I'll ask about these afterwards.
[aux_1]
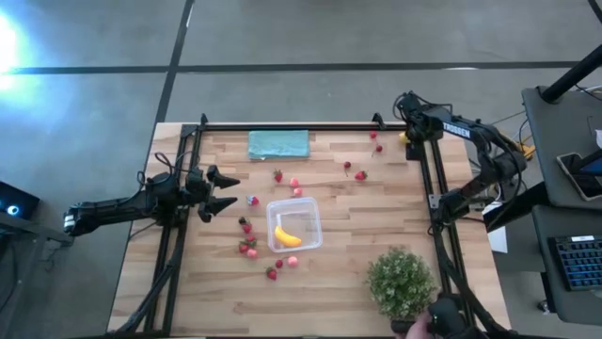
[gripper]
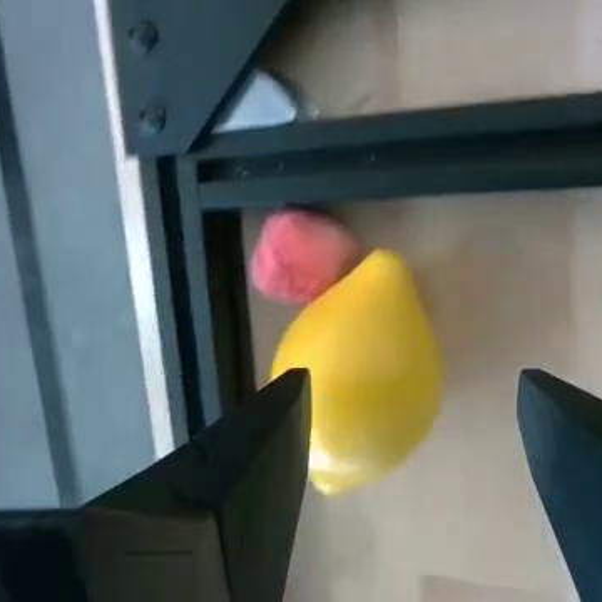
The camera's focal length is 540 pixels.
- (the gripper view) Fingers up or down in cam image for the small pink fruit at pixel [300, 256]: up
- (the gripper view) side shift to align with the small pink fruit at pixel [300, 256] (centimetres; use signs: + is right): -3
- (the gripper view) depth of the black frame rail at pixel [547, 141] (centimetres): 12
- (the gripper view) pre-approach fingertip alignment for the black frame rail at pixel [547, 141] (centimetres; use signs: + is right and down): [3, -5]
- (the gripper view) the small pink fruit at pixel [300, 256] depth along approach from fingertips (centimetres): 4
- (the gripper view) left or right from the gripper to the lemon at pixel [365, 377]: left
